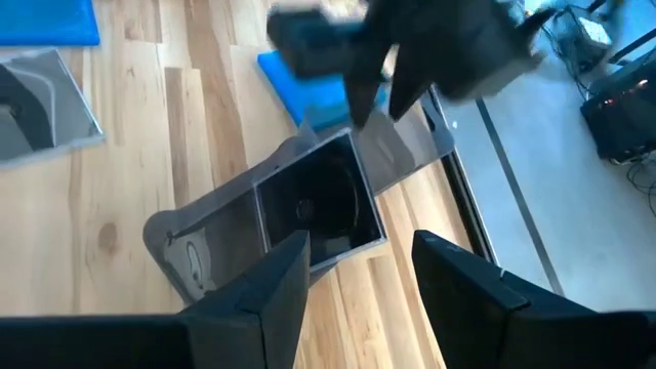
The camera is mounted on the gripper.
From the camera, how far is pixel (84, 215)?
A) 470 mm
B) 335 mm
B

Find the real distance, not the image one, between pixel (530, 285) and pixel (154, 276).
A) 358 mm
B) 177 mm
A

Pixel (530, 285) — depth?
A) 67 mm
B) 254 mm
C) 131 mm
A

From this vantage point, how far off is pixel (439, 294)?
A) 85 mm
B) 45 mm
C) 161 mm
A

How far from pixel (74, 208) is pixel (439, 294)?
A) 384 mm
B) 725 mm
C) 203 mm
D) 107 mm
A

